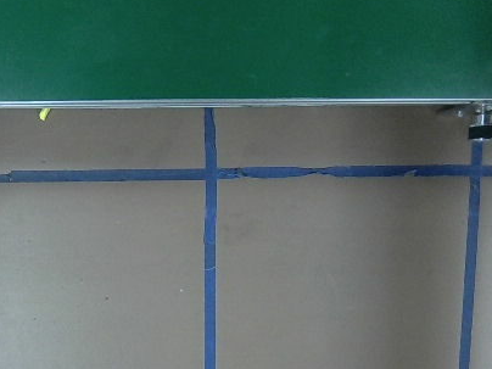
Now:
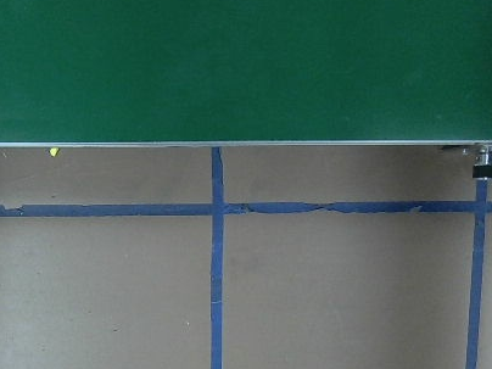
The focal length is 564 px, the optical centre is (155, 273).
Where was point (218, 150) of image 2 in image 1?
[211, 112]
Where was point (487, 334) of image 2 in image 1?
[482, 299]
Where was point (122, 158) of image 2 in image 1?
[113, 122]
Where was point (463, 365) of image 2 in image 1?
[458, 331]
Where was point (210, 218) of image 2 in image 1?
[202, 183]
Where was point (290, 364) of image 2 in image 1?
[284, 331]
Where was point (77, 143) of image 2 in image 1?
[66, 102]
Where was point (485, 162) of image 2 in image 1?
[481, 123]
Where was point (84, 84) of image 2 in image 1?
[73, 41]
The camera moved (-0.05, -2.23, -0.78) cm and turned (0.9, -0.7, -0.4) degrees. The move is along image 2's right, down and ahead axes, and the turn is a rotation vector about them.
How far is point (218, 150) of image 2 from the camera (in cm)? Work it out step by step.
Match in image 1: (211, 112)
Lens distortion: small
With the camera's turn undone = (211, 112) rotated by (-0.9, 0.7, 0.4) degrees = (219, 122)
Disparity in y = 122 − 150 = -28 px
Pixels from centre = 122 − 273 = -151 px
Depth = (focal length × move down − pixels from centre × move ahead) / disparity = (564 × (-2.23) − (-151) × (-0.78)) / (-28) = (-1257.72 − 117.78) / (-28) = -1375.5 / (-28) = 49.1 cm
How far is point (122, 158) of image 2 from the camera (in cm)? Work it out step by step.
Match in image 1: (113, 122)
Lens distortion: small
With the camera's turn undone = (113, 122) rotated by (-0.9, 0.7, 0.4) degrees = (121, 131)
Disparity in y = 131 − 158 = -27 px
Pixels from centre = 131 − 273 = -142 px
Depth = (focal length × move down − pixels from centre × move ahead) / disparity = (564 × (-2.23) − (-142) × (-0.78)) / (-27) = (-1257.72 − 110.76) / (-27) = -1368.48 / (-27) = 50.7 cm
